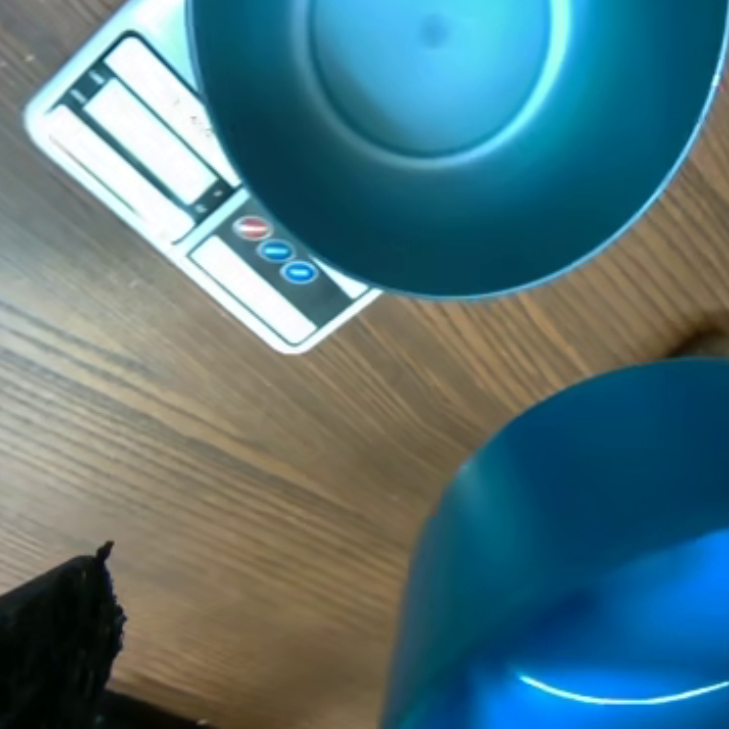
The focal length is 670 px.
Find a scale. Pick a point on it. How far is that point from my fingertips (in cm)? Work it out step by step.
Where the fingertips would meet: pixel (436, 598), depth ≈ 9.5 cm
Scale: pixel (117, 119), depth ≈ 25.6 cm
Forward = object depth - fingertip depth = 25.6 - 9.5 = 16.1 cm
Right of the fingertips ≈ -12.6 cm
Down from the fingertips ≈ -12.9 cm
Straight-line distance = √(forward² + right² + down²) = √(16.1² + (-12.6)² + (-12.9)²) = 24.2 cm
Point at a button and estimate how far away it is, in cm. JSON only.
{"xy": [299, 278], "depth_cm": 30.7}
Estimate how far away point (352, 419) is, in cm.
37.5
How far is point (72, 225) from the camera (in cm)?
28.8
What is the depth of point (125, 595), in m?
0.40
